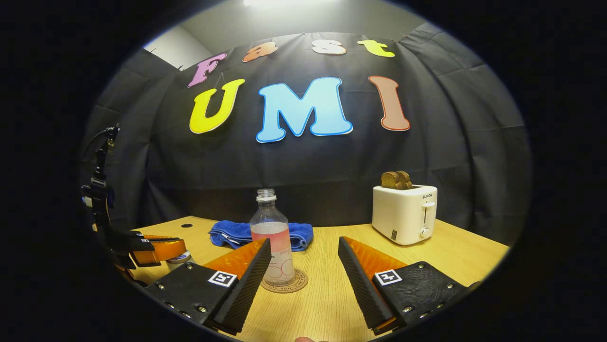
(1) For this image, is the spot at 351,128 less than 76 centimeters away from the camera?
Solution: Yes.
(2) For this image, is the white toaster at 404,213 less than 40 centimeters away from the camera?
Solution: Yes.
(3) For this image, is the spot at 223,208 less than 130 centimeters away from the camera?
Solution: Yes.
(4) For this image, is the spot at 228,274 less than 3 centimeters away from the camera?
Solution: No.
